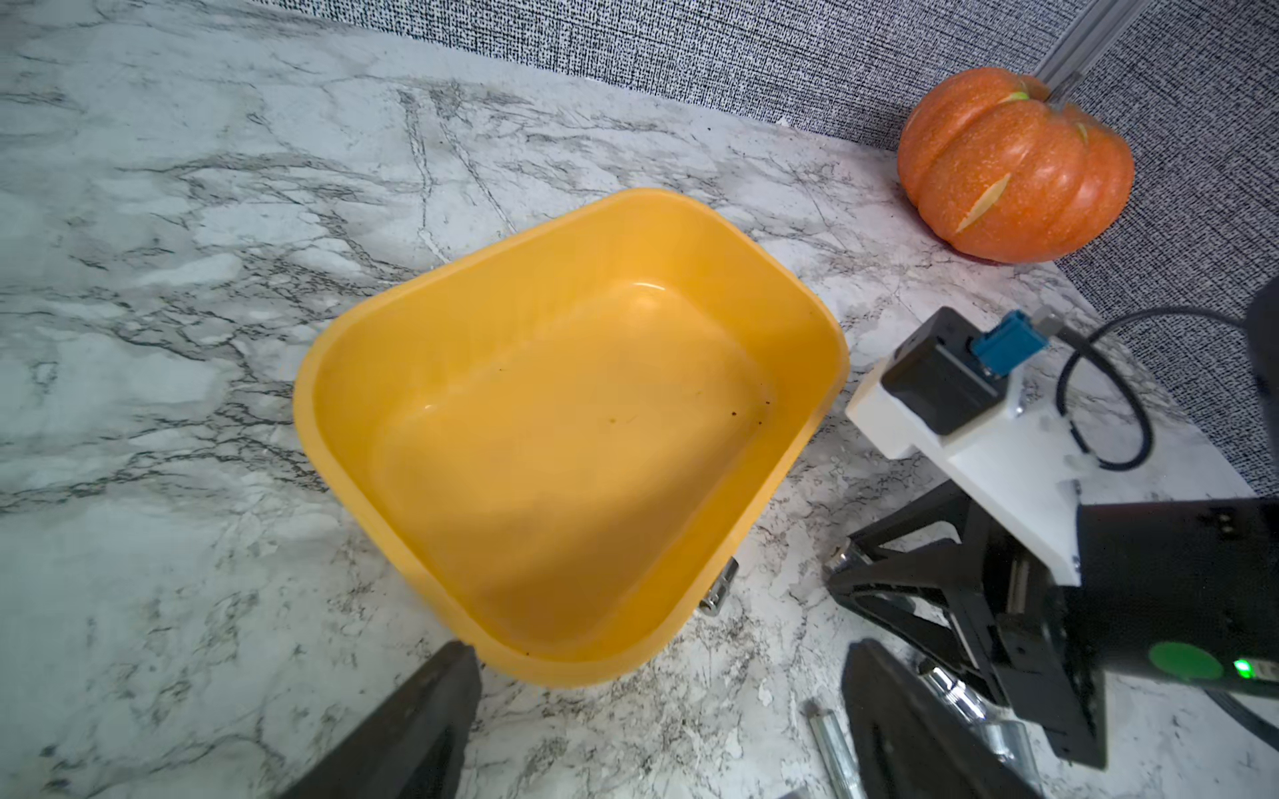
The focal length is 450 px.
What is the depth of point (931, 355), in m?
0.15
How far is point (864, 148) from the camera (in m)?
0.55
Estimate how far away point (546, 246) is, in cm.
21.9
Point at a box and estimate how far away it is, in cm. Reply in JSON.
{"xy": [574, 429], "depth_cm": 23.2}
